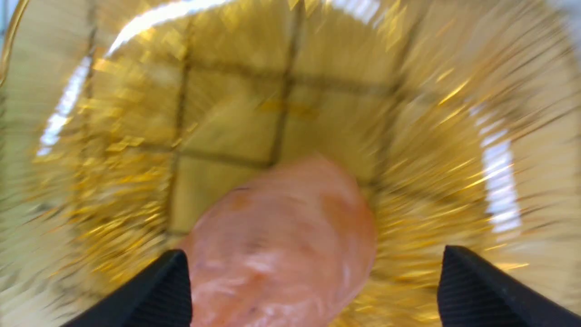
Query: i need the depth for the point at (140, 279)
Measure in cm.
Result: about 9.6 cm
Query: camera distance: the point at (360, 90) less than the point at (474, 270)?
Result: no
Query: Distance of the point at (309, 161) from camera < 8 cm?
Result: no
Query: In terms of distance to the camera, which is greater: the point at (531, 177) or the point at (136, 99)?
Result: the point at (136, 99)
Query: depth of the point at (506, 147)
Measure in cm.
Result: about 16.5 cm
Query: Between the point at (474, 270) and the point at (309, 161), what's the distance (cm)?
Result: about 9.6 cm
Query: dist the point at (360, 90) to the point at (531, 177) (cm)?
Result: about 7.6 cm
